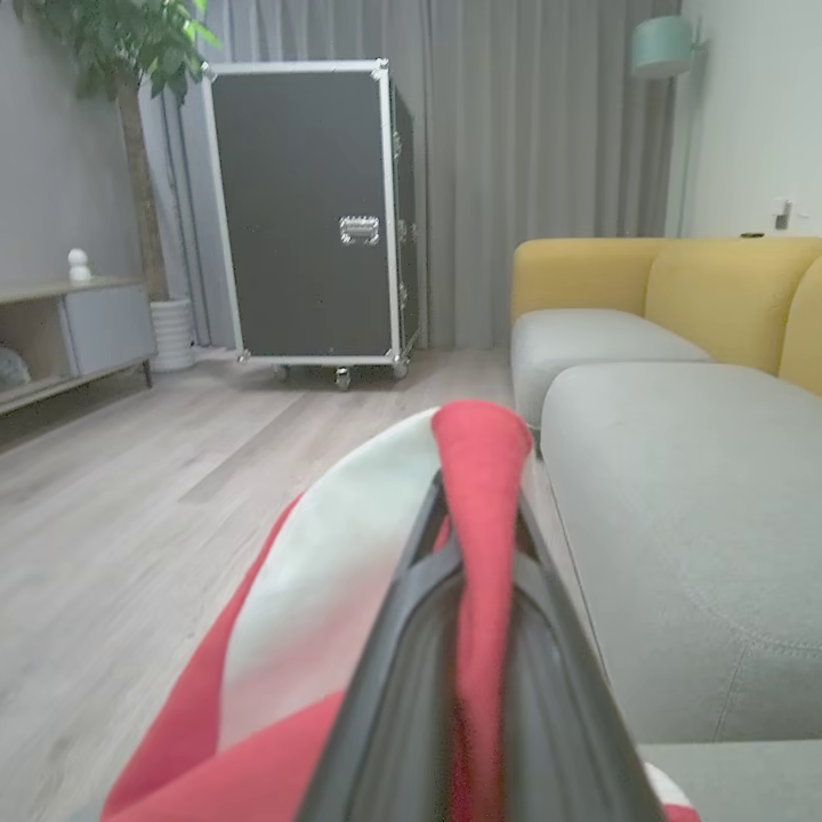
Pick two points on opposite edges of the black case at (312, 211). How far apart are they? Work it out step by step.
Physical span ≈ 116.5 cm
Edges: (304, 62), (322, 366)
Span in pixels = sqrt((322 - 304)^2 + (366 - 62)^2) = 305 px
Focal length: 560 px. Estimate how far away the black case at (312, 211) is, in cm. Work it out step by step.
Distance from the camera = focal length * physical span / span in pixels = 560 * 116.5 / 305 = 213.9 cm
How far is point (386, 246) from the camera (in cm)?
228.1
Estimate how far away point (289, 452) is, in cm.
180.4
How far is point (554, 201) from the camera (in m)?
3.266
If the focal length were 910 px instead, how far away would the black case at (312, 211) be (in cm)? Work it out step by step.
Distance from the camera = focal length * physical span / span in pixels = 910 * 116.5 / 305 = 347.6 cm
